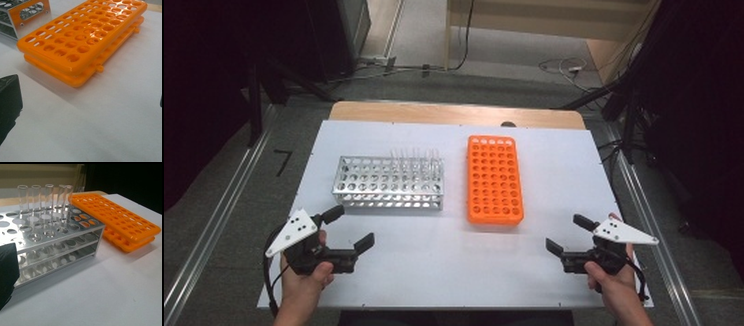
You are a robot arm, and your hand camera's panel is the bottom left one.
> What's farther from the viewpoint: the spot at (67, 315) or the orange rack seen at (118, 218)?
orange rack seen at (118, 218)
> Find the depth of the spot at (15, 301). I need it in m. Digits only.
0.201
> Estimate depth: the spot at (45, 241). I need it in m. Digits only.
0.200
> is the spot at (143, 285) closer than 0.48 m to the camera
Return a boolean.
True
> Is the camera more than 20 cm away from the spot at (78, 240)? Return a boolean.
True
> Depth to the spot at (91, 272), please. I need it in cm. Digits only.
27.7
